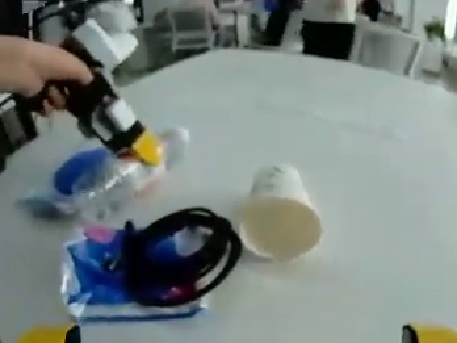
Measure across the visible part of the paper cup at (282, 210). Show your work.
Actual size ≈ 6.5 cm
Opposite edges: (240, 231), (309, 198)
Size in pixels = √((309 - 240)² + (231 - 198)²) = 76 px
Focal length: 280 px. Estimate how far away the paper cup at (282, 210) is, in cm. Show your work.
Distance from the camera = focal length · actual size / size in pixels = 280 · 6.5 / 76 = 23.9 cm
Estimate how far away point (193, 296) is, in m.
0.209
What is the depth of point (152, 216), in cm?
30.3
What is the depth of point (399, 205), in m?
0.301
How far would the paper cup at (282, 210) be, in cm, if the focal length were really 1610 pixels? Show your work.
Distance from the camera = focal length · actual size / size in pixels = 1610 · 6.5 / 76 = 137.7 cm
